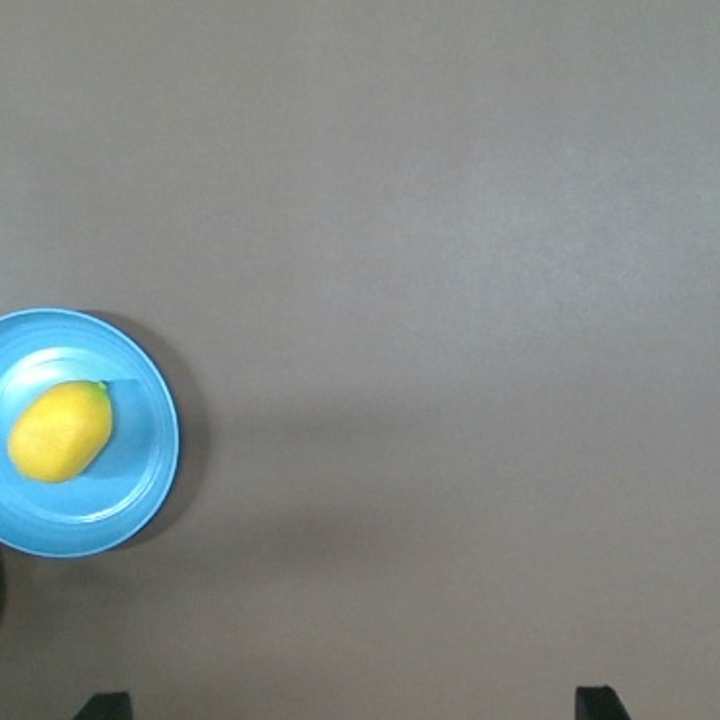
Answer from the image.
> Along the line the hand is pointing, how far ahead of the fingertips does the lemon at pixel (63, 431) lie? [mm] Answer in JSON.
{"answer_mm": 377}
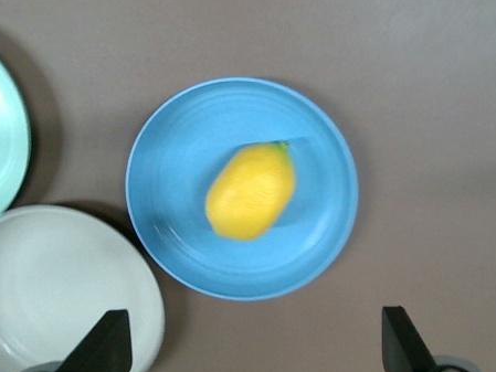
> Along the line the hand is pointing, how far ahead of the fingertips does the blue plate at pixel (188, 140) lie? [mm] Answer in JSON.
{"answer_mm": 209}
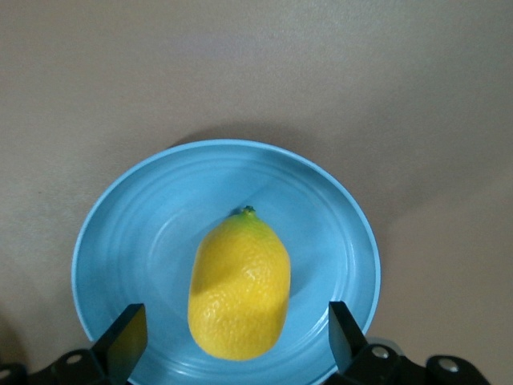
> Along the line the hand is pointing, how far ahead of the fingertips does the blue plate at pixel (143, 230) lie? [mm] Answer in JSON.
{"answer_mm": 37}
